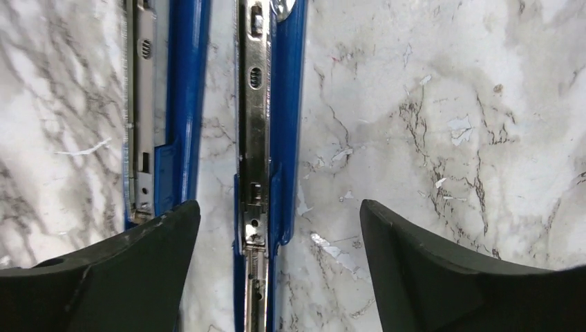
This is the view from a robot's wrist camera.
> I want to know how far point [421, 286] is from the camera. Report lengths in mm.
~81 millimeters
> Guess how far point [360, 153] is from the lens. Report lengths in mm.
~164 millimeters
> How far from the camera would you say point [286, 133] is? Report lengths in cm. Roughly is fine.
~16 centimeters
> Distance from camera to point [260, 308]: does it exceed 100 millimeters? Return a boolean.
True
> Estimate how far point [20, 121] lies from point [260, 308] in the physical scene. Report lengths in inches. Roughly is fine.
~7 inches
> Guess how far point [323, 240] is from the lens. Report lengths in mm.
~179 millimeters
